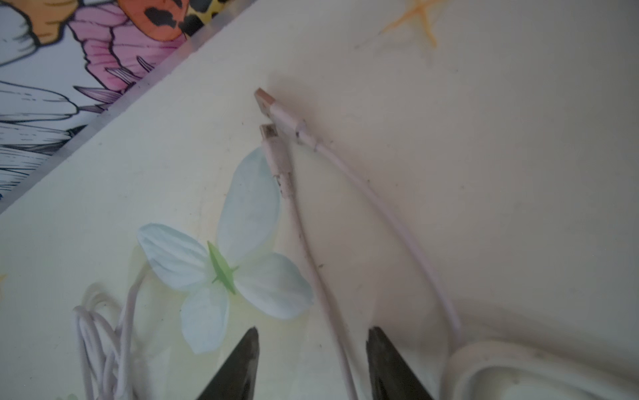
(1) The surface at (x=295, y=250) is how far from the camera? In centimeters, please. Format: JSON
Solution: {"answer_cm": 11.4}
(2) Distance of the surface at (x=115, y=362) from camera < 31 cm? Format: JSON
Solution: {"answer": true}
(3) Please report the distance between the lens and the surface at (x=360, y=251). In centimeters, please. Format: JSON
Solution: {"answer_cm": 10.3}
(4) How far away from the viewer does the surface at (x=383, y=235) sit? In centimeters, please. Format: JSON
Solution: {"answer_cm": 10.0}
